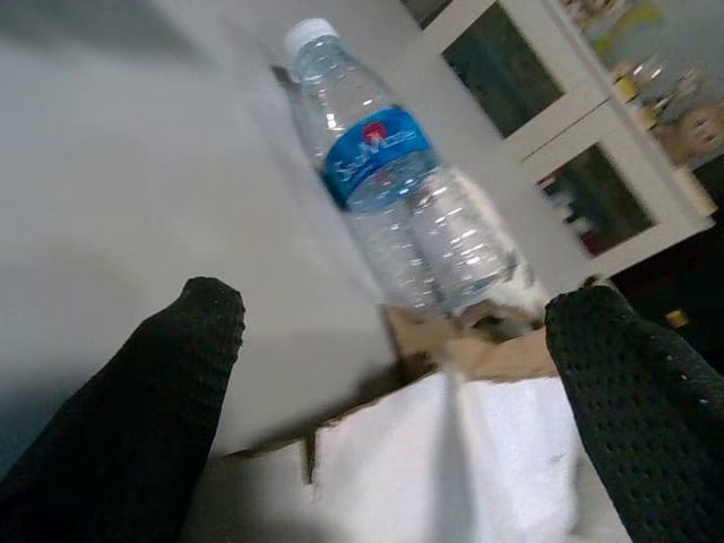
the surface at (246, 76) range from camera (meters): 0.210
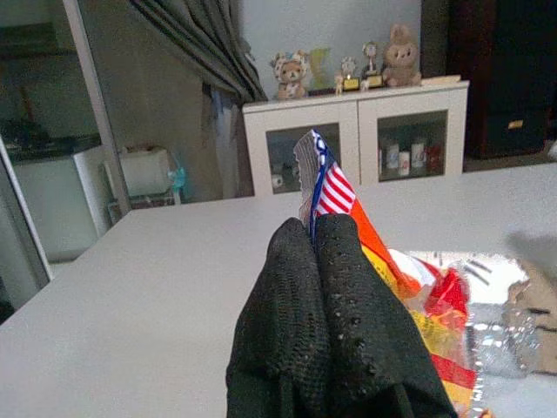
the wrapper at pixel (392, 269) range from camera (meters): 0.118
